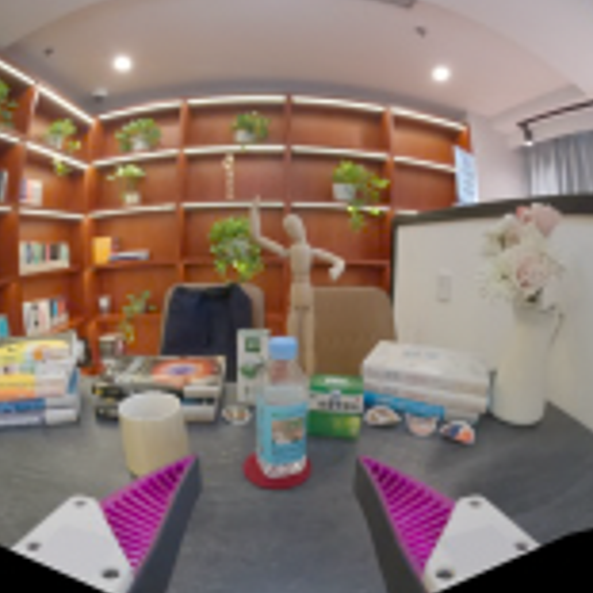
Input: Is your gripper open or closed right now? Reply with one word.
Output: Open
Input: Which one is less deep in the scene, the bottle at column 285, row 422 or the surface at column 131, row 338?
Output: bottle at column 285, row 422
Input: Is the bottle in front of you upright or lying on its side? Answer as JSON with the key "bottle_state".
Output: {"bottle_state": "upright"}
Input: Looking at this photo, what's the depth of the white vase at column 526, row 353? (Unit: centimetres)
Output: 45
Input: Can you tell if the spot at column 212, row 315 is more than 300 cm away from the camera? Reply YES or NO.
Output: NO
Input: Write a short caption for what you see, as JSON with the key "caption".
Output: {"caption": "A robot gripper facing a dark table with books, a cup, a bottle and a vase of flowers, with wooden shelves behind"}
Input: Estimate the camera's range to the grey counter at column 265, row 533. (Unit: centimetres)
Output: 27
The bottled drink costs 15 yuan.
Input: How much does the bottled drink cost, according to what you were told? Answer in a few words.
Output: 15 yuan
